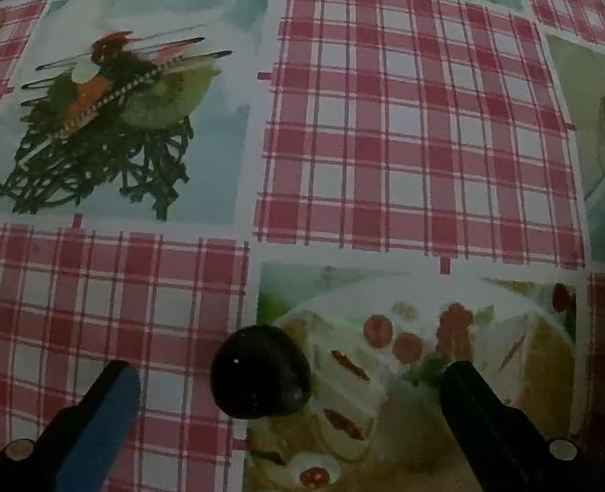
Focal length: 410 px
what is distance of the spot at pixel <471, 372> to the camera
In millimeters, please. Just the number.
100
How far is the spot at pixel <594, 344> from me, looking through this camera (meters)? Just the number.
0.120
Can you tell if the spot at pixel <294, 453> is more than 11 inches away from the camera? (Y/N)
N.
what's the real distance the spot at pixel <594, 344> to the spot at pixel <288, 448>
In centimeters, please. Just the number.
11.6
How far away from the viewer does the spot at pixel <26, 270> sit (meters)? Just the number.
0.120
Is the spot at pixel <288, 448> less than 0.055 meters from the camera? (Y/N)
N.
